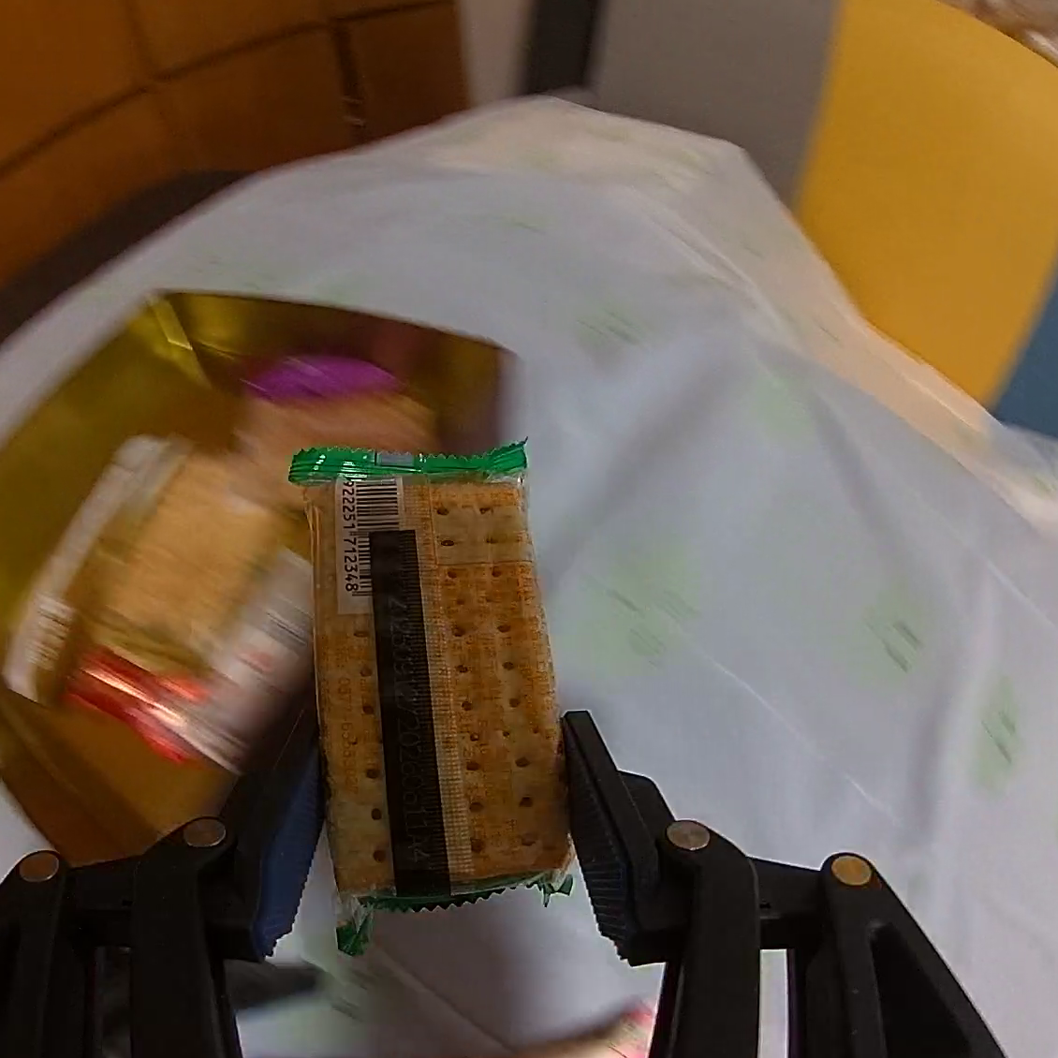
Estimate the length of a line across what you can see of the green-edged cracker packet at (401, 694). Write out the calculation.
Real size ~ 4.7 cm
Endpoints: (317, 703), (554, 678)
Size in the image = sqrt((554 - 317)**2 + (703 - 678)**2) = 238 px
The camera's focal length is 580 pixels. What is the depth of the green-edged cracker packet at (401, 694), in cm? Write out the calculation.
Depth = focal length * real size / size in the image = 580 * 4.7 / 238 = 11.5 cm
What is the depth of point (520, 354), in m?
0.303
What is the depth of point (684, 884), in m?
0.070
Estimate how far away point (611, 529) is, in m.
0.241
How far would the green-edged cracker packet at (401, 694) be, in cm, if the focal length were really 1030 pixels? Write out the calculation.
Depth = focal length * real size / size in the image = 1030 * 4.7 / 238 = 20.3 cm
